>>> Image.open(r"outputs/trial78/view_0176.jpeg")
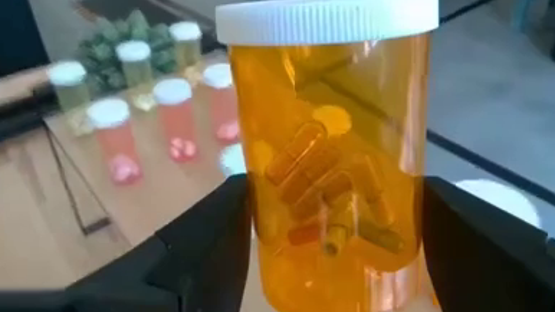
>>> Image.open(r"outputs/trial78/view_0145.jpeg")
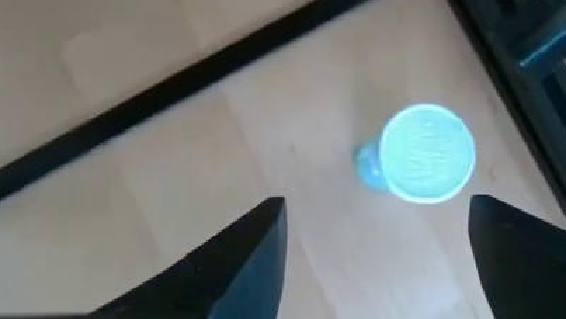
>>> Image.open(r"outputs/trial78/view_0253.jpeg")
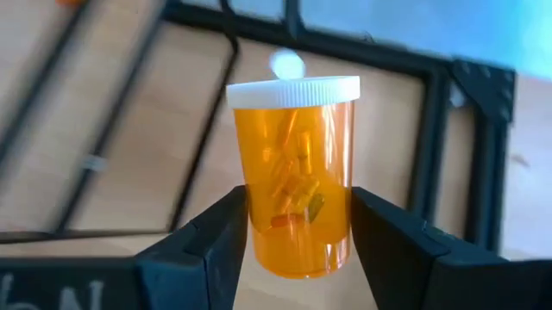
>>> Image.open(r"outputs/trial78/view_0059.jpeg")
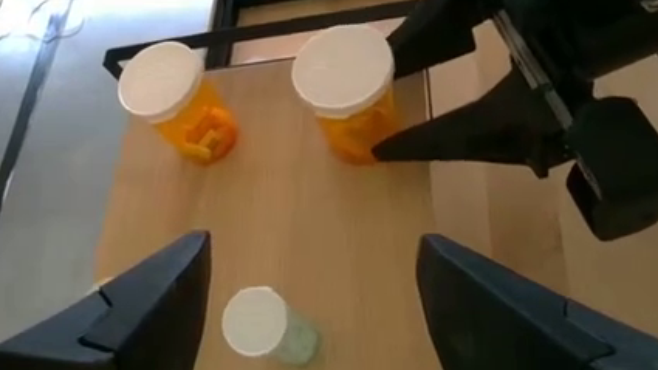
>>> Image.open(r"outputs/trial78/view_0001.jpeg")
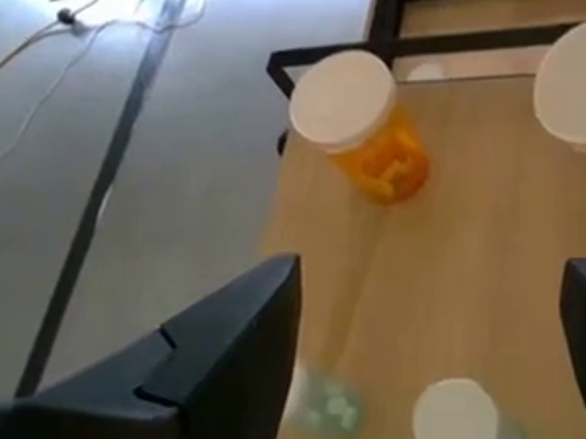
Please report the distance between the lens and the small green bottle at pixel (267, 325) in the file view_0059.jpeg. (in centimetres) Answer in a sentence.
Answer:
From where the picture was taken, the small green bottle at pixel (267, 325) in the file view_0059.jpeg is about 20.1 centimeters away.
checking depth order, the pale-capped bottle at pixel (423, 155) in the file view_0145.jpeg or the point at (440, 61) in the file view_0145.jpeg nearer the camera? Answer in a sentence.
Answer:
Of the pale-capped bottle at pixel (423, 155) in the file view_0145.jpeg and the point at (440, 61) in the file view_0145.jpeg, the shallower in depth is the pale-capped bottle at pixel (423, 155) in the file view_0145.jpeg.
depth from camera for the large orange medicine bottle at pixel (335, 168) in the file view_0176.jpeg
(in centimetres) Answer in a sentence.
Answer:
The depth of the large orange medicine bottle at pixel (335, 168) in the file view_0176.jpeg is 9.0 centimeters.
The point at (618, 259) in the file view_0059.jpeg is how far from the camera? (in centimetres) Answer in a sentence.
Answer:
The point at (618, 259) in the file view_0059.jpeg appears at a camera distance of 37.9 centimeters.
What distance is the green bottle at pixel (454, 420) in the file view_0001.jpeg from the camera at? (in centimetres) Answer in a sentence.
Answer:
The distance from the camera to the green bottle at pixel (454, 420) in the file view_0001.jpeg is 19.6 centimeters.
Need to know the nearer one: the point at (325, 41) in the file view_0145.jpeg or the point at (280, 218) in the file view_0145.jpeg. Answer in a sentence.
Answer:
Between the point at (325, 41) in the file view_0145.jpeg and the point at (280, 218) in the file view_0145.jpeg, the one more in the foreground is the point at (280, 218) in the file view_0145.jpeg.
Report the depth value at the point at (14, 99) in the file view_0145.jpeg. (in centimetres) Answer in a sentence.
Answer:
The camera is separated from the point at (14, 99) in the file view_0145.jpeg by 18.3 centimeters.
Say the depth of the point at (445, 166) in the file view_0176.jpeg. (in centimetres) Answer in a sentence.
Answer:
The camera's distance to the point at (445, 166) in the file view_0176.jpeg comes out to 186.5 centimeters.
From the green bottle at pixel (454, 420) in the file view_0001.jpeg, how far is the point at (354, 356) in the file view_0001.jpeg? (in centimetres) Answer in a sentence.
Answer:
As the crow flies, the green bottle at pixel (454, 420) in the file view_0001.jpeg to the point at (354, 356) in the file view_0001.jpeg is 10.0 centimeters.
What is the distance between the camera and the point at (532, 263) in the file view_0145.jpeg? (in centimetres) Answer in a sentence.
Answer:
Seen from the camera, the point at (532, 263) in the file view_0145.jpeg lies at a depth of 7.4 centimeters.
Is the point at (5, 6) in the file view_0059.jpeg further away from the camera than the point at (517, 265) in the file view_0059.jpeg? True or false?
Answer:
True
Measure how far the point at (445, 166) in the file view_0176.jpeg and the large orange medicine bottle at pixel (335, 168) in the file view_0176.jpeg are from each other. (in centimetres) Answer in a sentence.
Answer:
The distance separating the point at (445, 166) in the file view_0176.jpeg and the large orange medicine bottle at pixel (335, 168) in the file view_0176.jpeg is roughly 189.9 centimeters.
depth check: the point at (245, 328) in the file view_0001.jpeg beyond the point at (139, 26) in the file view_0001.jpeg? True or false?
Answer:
False
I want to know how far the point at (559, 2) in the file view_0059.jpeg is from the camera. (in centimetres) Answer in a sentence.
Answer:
The depth of the point at (559, 2) in the file view_0059.jpeg is 22.0 centimeters.
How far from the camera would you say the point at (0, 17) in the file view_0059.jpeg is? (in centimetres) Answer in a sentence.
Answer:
The camera is separated from the point at (0, 17) in the file view_0059.jpeg by 194.7 centimeters.
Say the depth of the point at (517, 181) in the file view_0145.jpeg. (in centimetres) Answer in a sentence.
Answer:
The camera is separated from the point at (517, 181) in the file view_0145.jpeg by 17.5 centimeters.
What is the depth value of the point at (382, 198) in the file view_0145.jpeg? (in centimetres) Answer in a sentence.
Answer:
The camera sees the point at (382, 198) in the file view_0145.jpeg at a depth of 17.8 centimeters.
